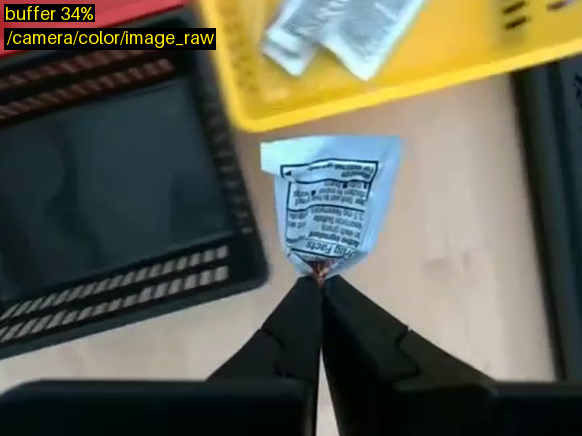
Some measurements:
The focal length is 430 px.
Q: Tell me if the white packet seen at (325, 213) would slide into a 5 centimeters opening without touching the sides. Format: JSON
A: {"value": true}
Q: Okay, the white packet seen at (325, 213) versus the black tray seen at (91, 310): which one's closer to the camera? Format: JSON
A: {"value": "white packet"}
